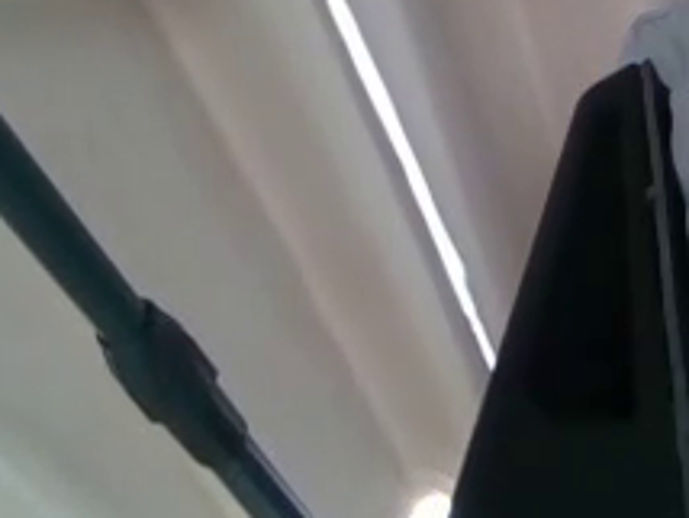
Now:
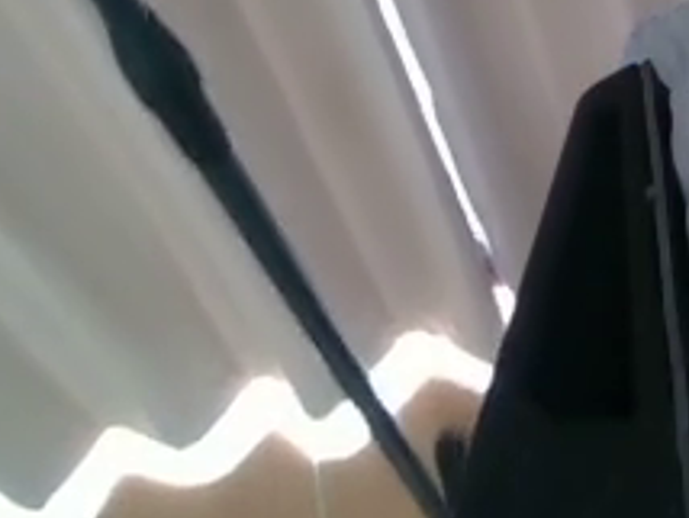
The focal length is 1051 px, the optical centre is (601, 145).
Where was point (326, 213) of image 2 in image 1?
[343, 387]
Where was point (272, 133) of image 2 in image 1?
[284, 309]
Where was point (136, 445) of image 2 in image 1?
out of view
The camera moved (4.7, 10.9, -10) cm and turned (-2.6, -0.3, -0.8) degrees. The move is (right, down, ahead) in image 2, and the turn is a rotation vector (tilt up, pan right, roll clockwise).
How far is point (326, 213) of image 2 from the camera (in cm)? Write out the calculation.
In image 1: (343, 387)
Lens distortion: small
Without the rotation = (343, 387) rotated by (2.6, 0.3, 0.8) degrees = (348, 333)
Shift in y = 333 − 213 = 120 px
Pixels from centre = 333 − 145 = 188 px
Depth = (focal length × move down − pixels from centre × move ahead) / shift = (1051 × 10.9 − 188 × (-10)) / 120 = (11455.9 − (-1880)) / 120 = 13335.9 / 120 = 111.1 cm
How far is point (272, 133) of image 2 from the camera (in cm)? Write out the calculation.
In image 1: (284, 309)
Lens distortion: small
Without the rotation = (284, 309) rotated by (2.6, 0.3, 0.8) degrees = (290, 256)
Shift in y = 256 − 133 = 123 px
Pixels from centre = 256 − 145 = 111 px
Depth = (focal length × move down − pixels from centre × move ahead) / shift = (1051 × 10.9 − 111 × (-10)) / 123 = (11455.9 − (-1110)) / 123 = 12565.9 / 123 = 102.2 cm
